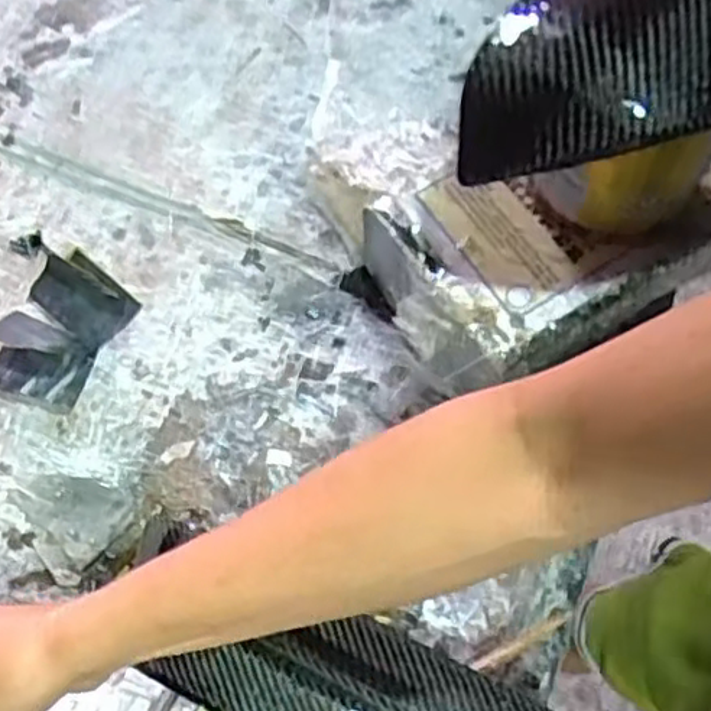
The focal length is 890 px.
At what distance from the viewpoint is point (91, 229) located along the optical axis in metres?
0.703

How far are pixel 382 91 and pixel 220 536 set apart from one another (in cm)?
47.6

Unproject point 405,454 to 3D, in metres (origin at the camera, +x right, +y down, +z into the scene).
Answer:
(0.020, 0.042, 0.375)

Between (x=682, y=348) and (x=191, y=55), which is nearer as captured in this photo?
(x=682, y=348)

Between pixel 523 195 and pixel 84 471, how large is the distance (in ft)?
1.199

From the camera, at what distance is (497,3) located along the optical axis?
0.792 meters

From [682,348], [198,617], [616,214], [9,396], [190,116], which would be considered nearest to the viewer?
[682,348]

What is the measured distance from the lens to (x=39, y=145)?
712mm

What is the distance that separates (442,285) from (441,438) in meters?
0.237

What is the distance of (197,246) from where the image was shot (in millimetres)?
702

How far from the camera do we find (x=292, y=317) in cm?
69.7

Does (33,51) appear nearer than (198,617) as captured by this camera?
No

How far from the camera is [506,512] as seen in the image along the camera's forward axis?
14.27 inches

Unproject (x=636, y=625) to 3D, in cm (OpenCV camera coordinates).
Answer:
(22.3, 21.7, 72.5)

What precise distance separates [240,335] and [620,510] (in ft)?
1.306

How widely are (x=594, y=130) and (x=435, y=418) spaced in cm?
20.1

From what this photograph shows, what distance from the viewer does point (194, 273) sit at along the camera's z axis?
0.697 m

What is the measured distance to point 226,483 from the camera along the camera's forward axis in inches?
25.61

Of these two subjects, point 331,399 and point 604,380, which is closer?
point 604,380

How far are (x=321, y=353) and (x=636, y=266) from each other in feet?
0.768

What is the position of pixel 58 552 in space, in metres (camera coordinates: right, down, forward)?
(-0.213, 0.142, 0.613)

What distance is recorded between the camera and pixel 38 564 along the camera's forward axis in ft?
2.017

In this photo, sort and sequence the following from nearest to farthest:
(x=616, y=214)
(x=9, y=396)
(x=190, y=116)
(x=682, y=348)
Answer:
(x=682, y=348) → (x=616, y=214) → (x=9, y=396) → (x=190, y=116)
